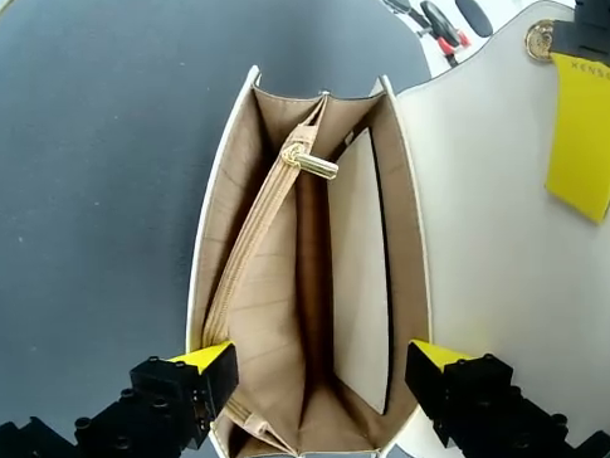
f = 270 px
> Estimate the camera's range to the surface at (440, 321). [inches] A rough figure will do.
4 in.
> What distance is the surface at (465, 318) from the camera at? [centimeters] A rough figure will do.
9 cm from the camera.
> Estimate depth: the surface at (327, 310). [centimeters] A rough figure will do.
Looks like 18 cm.
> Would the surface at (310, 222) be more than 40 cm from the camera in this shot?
No.
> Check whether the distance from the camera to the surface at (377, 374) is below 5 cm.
No.
